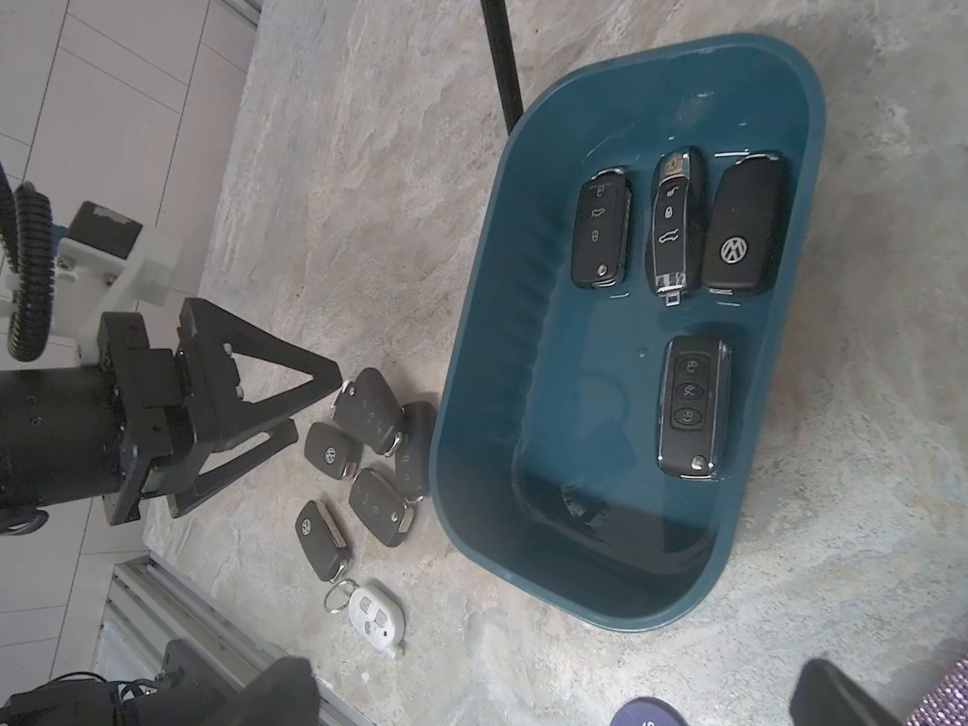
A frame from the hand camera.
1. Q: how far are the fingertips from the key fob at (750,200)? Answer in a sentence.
The distance separating the key fob at (750,200) from the fingertips is 9.1 inches.
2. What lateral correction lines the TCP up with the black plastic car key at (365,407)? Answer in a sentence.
To line the gripper up with the black plastic car key at (365,407), it needs to move 5.8 inches left.
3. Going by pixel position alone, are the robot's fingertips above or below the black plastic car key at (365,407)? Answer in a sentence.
In the image, the robot's fingertips are below the black plastic car key at (365,407).
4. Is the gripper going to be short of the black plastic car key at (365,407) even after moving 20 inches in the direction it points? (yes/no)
no
